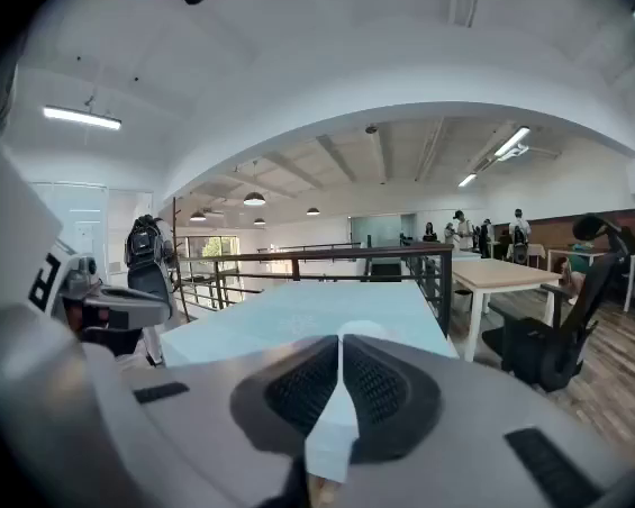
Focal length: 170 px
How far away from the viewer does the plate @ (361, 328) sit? 0.543 meters
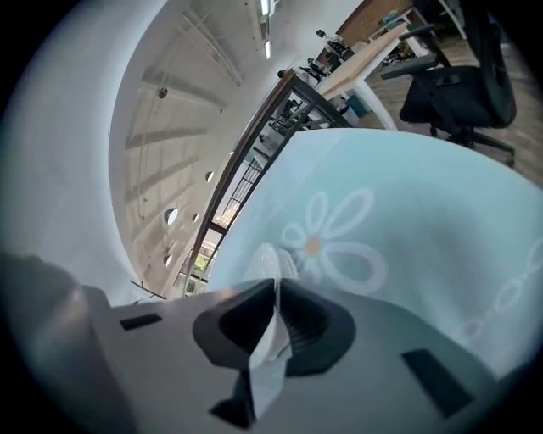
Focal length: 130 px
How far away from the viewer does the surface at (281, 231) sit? 0.221 meters
